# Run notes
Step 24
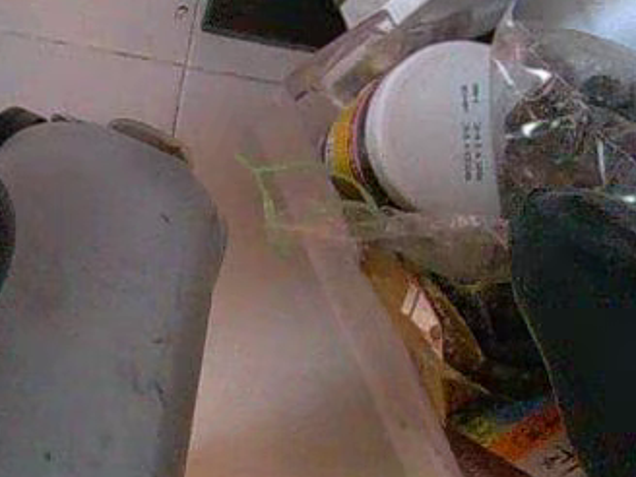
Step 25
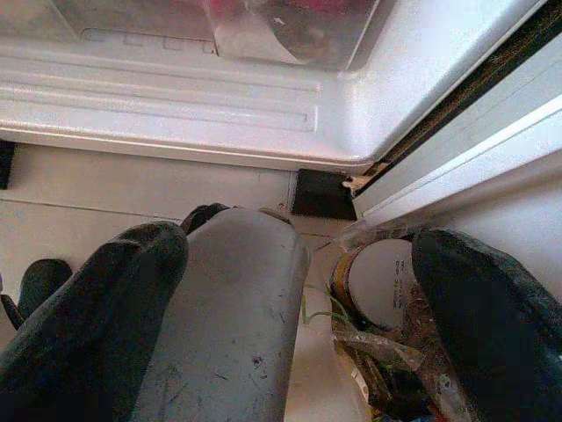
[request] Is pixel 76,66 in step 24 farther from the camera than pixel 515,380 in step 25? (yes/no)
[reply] Yes
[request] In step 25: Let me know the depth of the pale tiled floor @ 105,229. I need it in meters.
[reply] 0.542 m
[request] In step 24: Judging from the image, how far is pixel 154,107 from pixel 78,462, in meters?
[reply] 0.426 m
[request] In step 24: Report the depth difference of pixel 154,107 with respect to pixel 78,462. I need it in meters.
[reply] 0.403 m
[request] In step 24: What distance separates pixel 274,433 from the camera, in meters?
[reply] 0.542 m
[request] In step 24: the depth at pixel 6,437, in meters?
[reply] 0.100 m
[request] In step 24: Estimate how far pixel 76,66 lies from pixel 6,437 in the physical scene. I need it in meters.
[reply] 0.435 m
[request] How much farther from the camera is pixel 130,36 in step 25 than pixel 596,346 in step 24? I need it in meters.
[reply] 0.318 m
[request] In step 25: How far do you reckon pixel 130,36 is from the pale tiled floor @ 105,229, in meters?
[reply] 0.282 m
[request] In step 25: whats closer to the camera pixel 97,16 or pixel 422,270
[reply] Pixel 422,270
